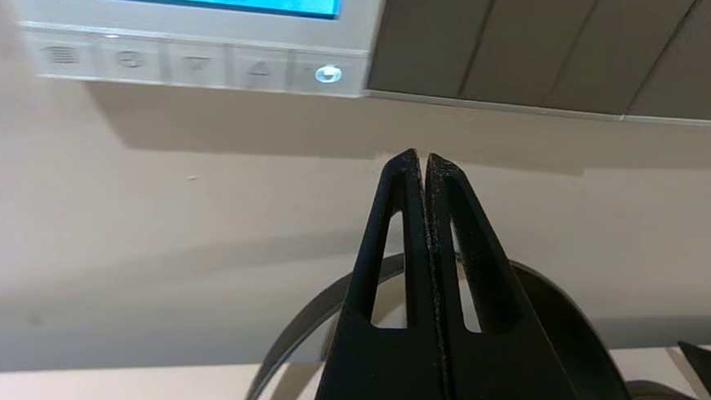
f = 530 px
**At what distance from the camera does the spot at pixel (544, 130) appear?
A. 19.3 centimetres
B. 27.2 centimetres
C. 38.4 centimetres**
A.

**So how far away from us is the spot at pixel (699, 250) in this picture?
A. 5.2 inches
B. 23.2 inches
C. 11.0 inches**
C.

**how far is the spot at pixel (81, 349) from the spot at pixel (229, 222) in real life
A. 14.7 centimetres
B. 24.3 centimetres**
A.

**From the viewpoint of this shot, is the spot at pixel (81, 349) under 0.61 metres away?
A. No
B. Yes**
B.

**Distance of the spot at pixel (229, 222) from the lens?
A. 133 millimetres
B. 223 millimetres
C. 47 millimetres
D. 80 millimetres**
B.

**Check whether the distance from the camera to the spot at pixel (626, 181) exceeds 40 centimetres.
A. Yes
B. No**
B.

